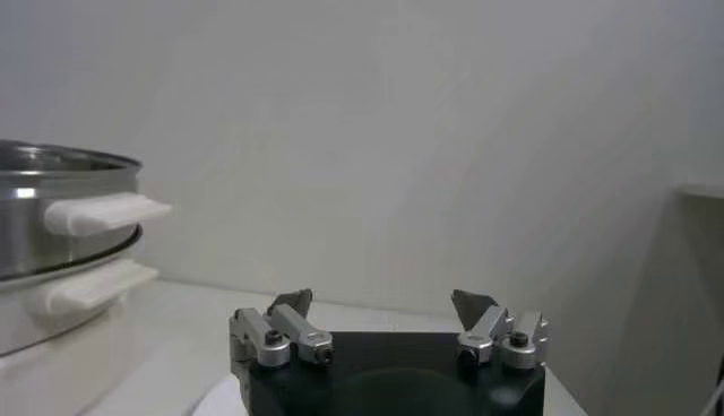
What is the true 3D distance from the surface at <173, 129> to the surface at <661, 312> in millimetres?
around 889 mm
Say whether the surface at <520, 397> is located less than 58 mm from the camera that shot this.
no
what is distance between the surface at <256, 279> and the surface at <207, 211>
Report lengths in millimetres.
around 141 mm
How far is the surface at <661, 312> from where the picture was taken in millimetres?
around 644 mm
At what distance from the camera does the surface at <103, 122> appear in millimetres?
around 604 mm
